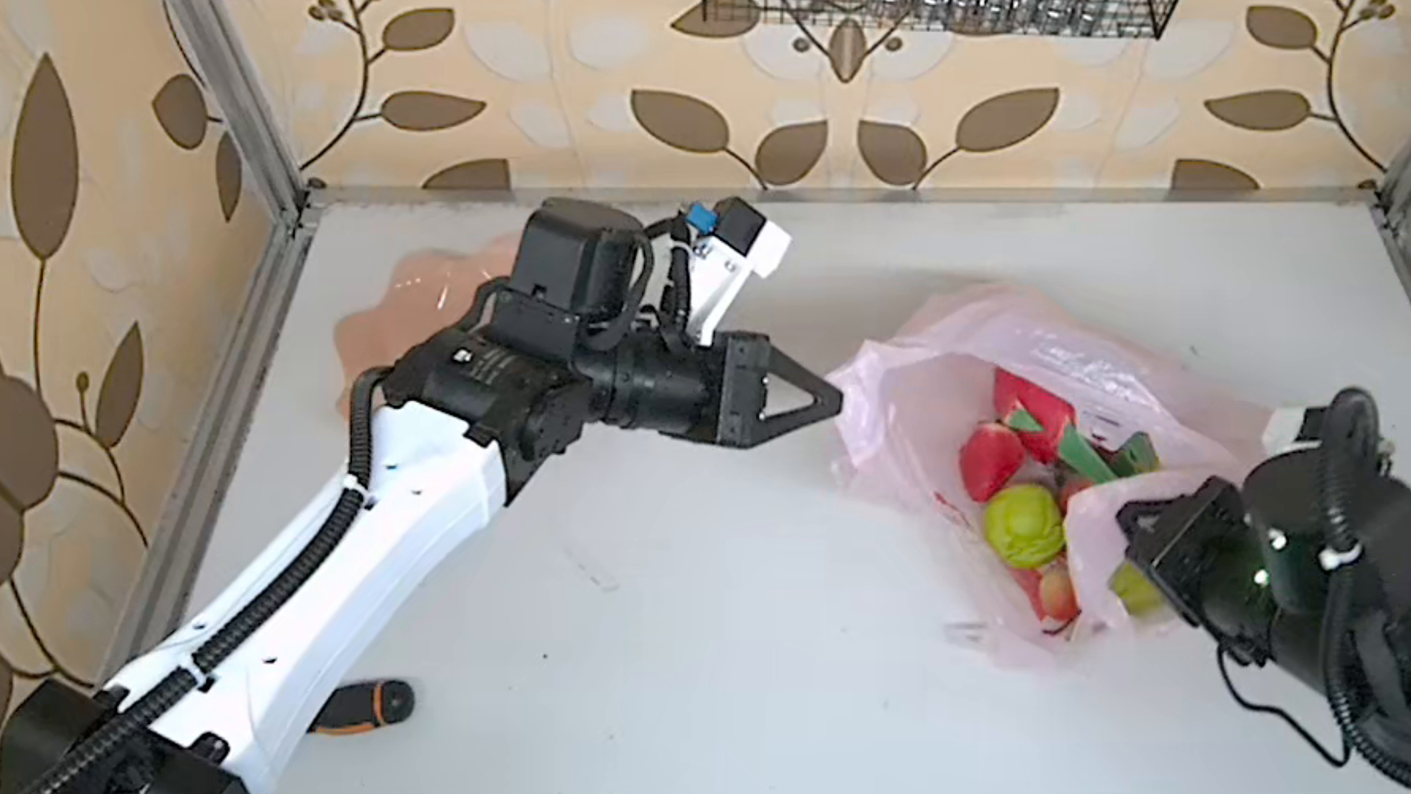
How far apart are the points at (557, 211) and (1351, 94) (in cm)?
89.6
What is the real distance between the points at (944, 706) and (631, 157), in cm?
63.7
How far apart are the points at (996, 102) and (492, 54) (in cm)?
49.9
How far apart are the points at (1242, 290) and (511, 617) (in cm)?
84.4
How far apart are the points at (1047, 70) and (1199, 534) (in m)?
0.626
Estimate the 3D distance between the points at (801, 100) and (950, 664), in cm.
56.4
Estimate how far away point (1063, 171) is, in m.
1.236
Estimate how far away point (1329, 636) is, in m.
0.516
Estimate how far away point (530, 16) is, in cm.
109.4
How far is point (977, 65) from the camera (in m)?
1.133
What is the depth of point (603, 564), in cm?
96.3
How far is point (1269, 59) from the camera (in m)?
1.125
